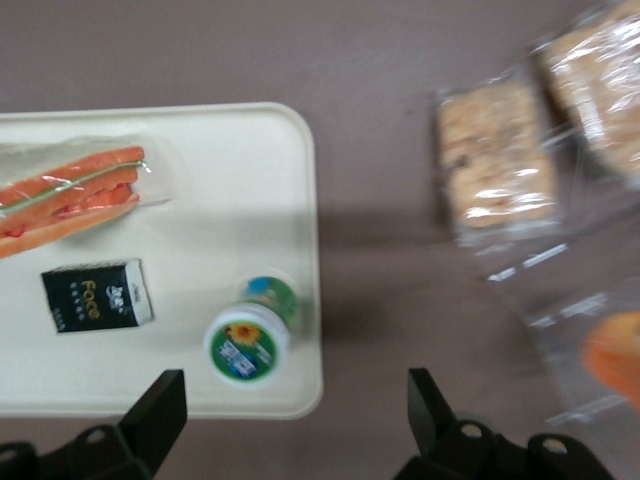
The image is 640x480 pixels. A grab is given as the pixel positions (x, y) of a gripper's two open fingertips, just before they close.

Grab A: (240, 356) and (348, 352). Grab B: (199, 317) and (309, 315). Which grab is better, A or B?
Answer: B

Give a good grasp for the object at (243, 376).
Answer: [[206, 306], [301, 353]]

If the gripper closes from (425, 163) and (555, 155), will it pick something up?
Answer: Yes

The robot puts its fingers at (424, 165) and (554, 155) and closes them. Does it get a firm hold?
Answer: Yes

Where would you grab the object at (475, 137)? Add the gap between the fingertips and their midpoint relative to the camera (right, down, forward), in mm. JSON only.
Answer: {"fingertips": [[427, 182], [552, 156]], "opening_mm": 86, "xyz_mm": [115, -50, 268]}

